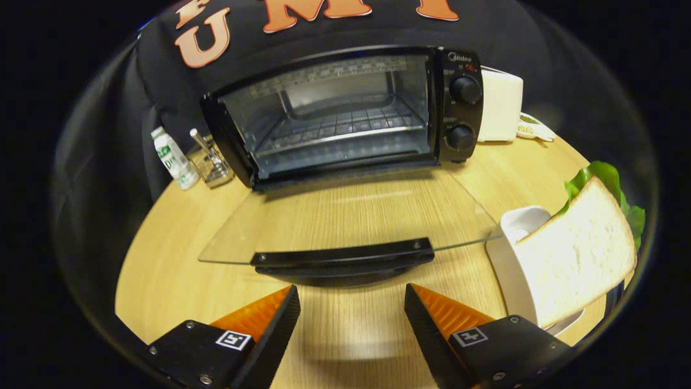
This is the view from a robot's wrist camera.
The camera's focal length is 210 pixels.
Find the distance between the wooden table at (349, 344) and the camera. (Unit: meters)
It's roughly 0.138 meters from the lens.
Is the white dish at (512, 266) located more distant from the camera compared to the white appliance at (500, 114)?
no
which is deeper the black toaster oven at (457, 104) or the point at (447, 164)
The point at (447, 164) is the more distant one.
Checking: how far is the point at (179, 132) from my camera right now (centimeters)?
Roughly 72.6 centimeters.
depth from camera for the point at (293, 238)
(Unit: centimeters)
23.8 centimeters.
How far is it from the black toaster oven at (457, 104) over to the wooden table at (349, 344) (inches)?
Around 12.2 inches.
